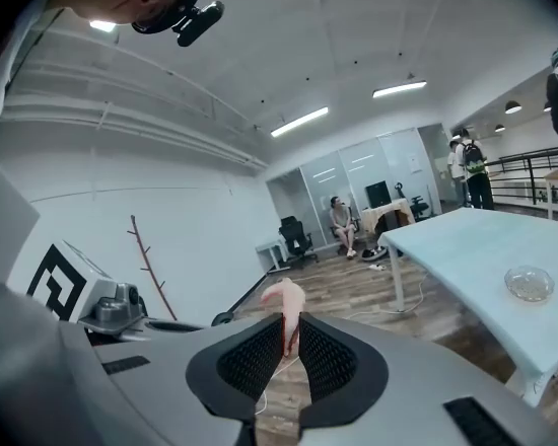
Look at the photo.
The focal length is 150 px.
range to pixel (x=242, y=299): 103.8 inches
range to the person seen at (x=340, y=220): 122.9 inches
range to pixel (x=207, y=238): 98.3 inches
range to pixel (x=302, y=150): 156.4 inches
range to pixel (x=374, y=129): 124.2 inches
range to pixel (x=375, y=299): 51.3 inches
